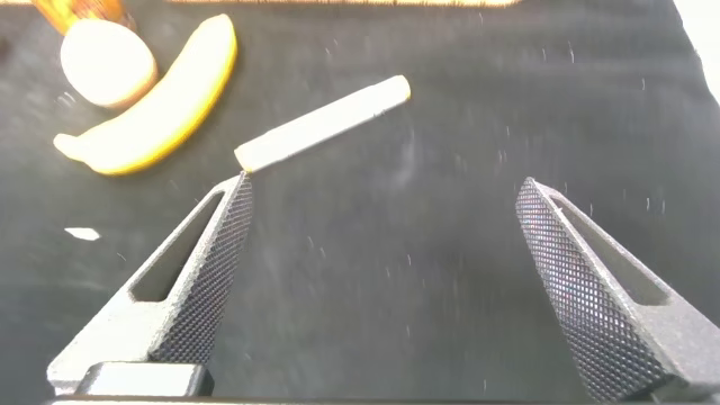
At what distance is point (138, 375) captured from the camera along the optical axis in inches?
2.47

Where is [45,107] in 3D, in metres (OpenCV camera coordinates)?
(-0.291, -0.092, 0.336)

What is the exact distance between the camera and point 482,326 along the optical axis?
230 mm

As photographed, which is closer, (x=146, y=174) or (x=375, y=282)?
(x=375, y=282)

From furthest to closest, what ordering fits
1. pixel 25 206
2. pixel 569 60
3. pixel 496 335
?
pixel 569 60, pixel 25 206, pixel 496 335

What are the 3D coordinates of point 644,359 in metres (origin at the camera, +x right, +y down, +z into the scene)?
(0.057, 0.030, 0.071)

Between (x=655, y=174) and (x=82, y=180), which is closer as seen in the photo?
(x=655, y=174)

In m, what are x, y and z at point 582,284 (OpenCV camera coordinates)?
(0.057, 0.020, 0.092)

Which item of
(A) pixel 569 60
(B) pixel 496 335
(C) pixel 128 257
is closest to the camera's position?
(B) pixel 496 335

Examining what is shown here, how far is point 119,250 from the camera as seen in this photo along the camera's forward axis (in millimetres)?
268

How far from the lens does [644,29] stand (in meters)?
0.340

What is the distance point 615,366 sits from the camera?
0.260 ft

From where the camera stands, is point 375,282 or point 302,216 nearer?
point 375,282

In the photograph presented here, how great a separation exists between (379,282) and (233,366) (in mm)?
106

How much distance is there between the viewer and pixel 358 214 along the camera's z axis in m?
0.269

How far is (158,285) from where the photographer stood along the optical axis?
0.084 metres

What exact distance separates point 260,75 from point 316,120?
0.088m

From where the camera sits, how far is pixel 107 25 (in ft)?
1.044

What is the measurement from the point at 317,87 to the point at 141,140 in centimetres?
15.1

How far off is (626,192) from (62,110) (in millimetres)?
481

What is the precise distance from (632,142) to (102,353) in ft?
1.155

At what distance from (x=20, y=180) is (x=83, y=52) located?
0.119 m

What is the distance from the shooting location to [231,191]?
0.111 metres
